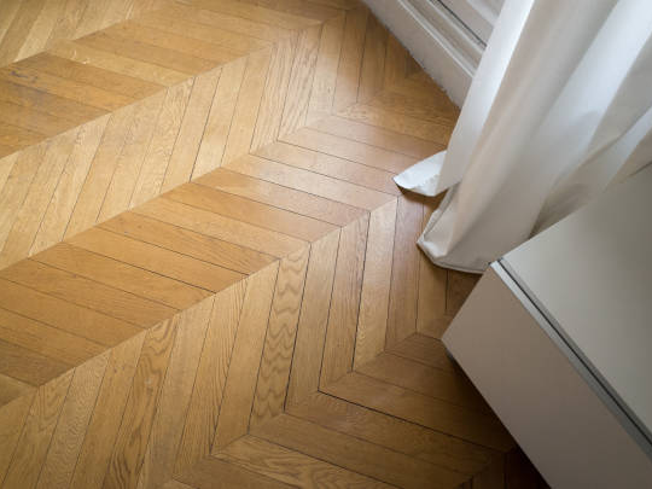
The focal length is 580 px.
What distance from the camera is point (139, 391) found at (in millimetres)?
1329

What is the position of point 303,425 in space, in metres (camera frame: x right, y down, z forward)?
(-0.05, 0.41, 1.31)

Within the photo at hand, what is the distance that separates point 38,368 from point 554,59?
127cm

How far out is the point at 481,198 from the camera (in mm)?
1278

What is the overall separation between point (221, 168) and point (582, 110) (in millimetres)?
948

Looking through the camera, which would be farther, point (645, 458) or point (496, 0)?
point (496, 0)

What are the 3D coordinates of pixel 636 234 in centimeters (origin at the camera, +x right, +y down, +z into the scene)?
(52, -2, 99)

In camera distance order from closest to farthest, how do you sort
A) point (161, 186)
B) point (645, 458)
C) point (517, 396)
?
point (645, 458) → point (517, 396) → point (161, 186)

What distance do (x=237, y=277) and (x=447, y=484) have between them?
69cm

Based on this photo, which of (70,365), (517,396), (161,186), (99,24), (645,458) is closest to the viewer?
(645,458)

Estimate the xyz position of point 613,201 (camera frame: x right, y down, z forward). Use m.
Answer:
(0.50, -0.08, 1.02)

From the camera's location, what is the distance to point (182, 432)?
1.29m

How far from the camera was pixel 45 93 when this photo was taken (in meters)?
1.74

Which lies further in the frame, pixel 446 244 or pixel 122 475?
pixel 446 244

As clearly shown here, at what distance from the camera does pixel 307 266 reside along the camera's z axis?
150 cm

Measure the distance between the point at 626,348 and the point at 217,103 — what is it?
1.30 m

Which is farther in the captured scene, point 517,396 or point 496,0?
point 496,0

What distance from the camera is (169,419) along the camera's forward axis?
4.27 ft

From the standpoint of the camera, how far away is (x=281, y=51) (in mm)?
1867

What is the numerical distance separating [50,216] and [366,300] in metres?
0.87

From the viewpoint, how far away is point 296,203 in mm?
1590

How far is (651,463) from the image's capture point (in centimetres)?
84

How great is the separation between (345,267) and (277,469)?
20.5 inches
